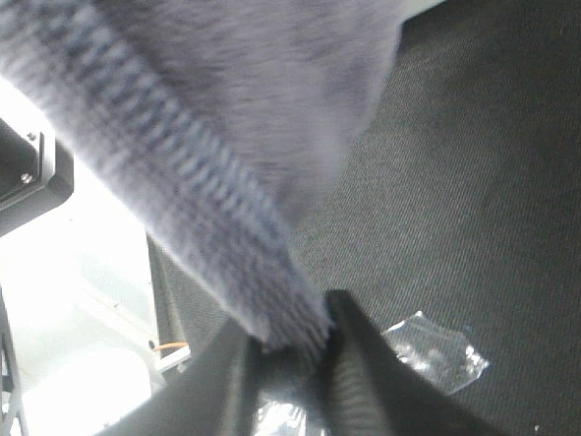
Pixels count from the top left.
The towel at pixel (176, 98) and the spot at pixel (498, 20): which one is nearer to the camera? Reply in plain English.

Out of the towel at pixel (176, 98) and the spot at pixel (498, 20), closest to the camera is the towel at pixel (176, 98).

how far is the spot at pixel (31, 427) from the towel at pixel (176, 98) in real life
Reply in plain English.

The 3D distance between the towel at pixel (176, 98) and the spot at pixel (31, 427) comes to 0.49 m.

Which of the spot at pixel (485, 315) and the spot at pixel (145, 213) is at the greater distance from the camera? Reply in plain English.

Between the spot at pixel (485, 315) and the spot at pixel (145, 213), the one lying at greater depth is the spot at pixel (485, 315).

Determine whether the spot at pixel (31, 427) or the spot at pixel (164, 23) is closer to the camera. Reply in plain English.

Out of the spot at pixel (31, 427) and the spot at pixel (164, 23), closest to the camera is the spot at pixel (164, 23).

